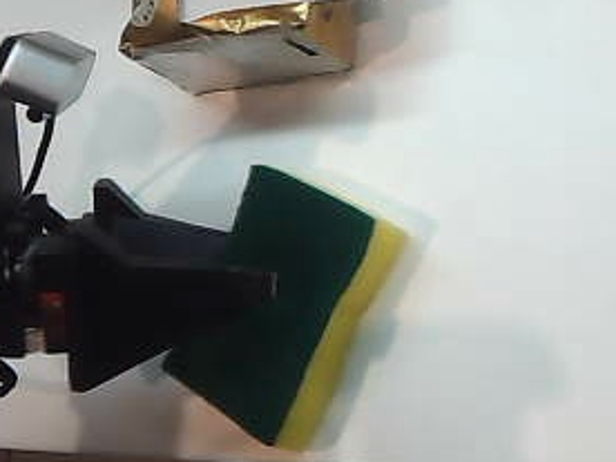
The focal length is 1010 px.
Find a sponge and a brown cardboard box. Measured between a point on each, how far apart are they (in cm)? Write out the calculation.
Sponge: pixel (271, 369), depth ≈ 41.7 cm
Brown cardboard box: pixel (237, 47), depth ≈ 44.6 cm
Difference across the image ≈ 13.9 cm
Depth difference = 44.6 - 41.7 = 2.9 cm
Distance = sqrt(difference across the image^2 + depth difference^2) = sqrt(13.9^2 + 2.9^2) = 14.2 cm
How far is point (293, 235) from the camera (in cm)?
42.5
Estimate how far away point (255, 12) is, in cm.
42.6
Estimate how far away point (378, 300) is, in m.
0.430
